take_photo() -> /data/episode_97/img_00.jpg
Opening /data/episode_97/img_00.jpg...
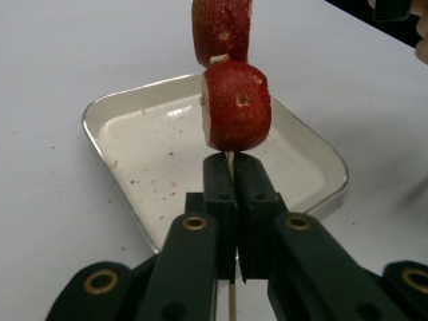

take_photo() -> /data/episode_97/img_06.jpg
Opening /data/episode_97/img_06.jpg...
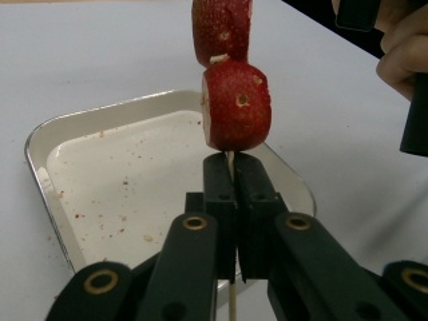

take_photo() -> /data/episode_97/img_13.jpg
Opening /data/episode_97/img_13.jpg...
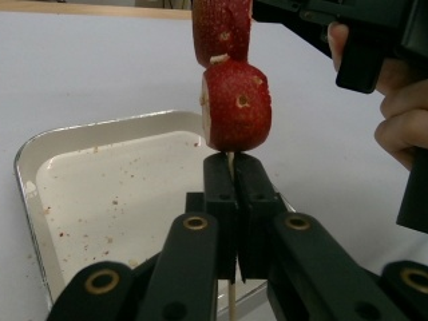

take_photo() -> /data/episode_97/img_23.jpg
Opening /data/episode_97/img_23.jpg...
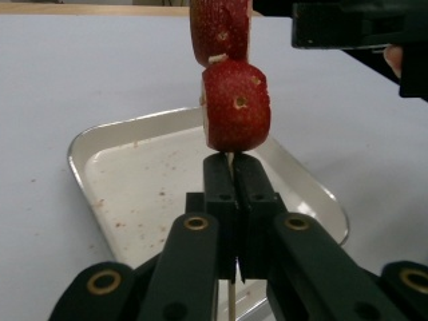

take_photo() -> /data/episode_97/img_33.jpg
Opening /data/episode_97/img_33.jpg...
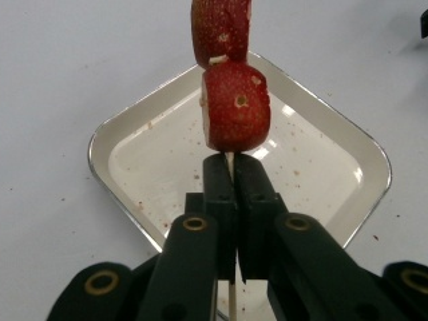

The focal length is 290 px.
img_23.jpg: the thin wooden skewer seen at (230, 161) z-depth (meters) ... 0.099
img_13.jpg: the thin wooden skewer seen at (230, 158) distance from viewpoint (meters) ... 0.102
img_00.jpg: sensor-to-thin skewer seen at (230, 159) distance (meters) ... 0.100
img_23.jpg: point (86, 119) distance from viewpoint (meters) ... 0.230
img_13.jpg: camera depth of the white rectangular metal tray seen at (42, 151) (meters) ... 0.187
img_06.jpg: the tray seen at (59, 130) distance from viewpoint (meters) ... 0.195
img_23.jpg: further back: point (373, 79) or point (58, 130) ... point (373, 79)
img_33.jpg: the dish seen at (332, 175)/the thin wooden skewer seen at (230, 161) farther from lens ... dish
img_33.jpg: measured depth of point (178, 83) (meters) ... 0.205
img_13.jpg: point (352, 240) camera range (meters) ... 0.221
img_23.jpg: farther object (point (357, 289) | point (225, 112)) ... point (225, 112)
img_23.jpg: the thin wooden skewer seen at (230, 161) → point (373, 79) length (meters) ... 0.434
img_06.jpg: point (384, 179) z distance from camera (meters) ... 0.252
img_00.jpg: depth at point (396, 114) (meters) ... 0.305
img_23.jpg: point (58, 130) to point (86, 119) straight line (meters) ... 0.024
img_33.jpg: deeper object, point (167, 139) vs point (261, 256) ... point (167, 139)
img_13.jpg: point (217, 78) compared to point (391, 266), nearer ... point (391, 266)
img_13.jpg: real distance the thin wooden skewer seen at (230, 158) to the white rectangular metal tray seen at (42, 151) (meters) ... 0.147
